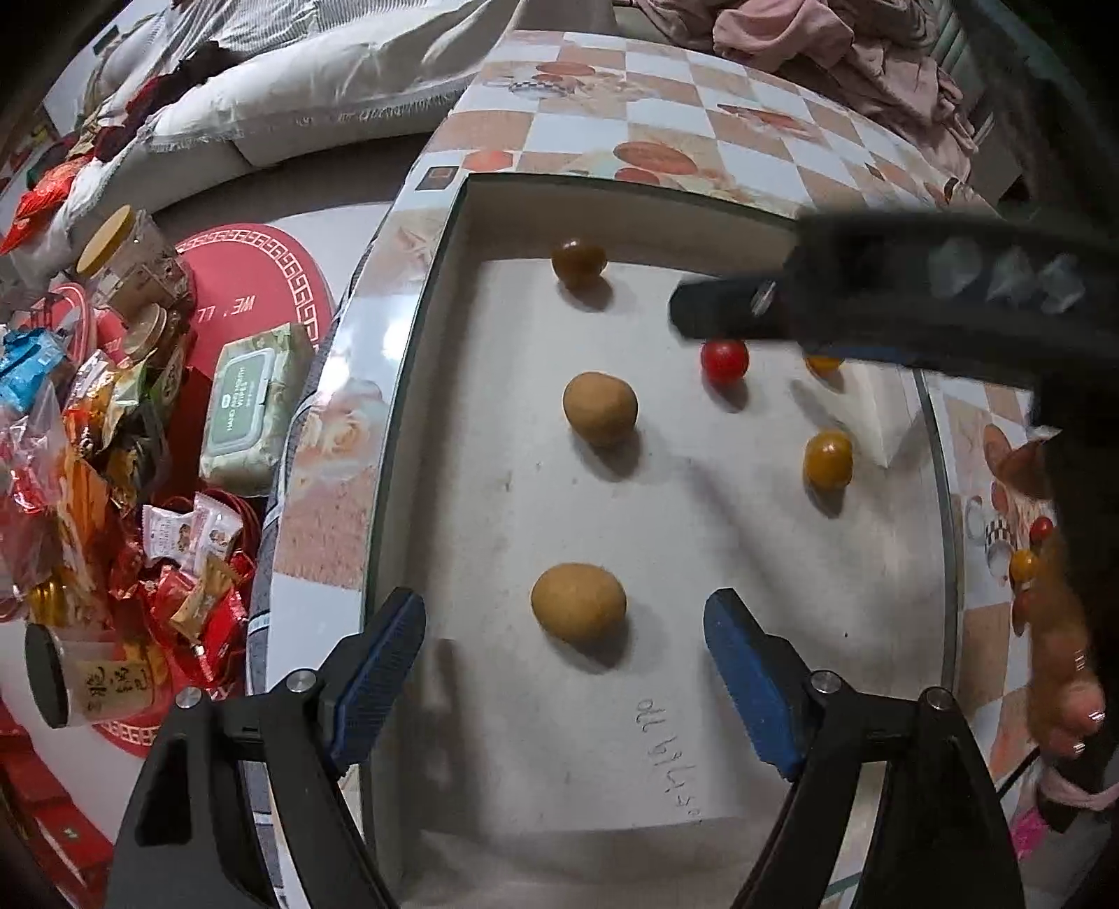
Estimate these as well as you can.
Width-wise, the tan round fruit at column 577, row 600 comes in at 2.7 centimeters.
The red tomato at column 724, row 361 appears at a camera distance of 15.2 centimeters.
